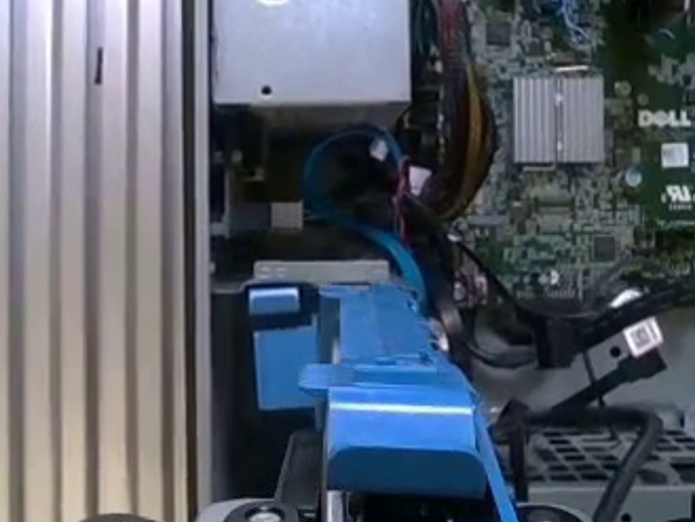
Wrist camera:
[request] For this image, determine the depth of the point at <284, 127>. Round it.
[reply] Close to 31 cm.
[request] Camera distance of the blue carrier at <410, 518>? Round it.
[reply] Depth: 11 cm.
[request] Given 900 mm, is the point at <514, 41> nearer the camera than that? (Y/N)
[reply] Y
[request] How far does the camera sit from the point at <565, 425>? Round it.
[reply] The camera is 42 cm from the point at <565, 425>.
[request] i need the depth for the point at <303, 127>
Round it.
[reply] About 32 cm.
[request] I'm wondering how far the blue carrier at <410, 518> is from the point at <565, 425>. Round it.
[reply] roughly 32 cm
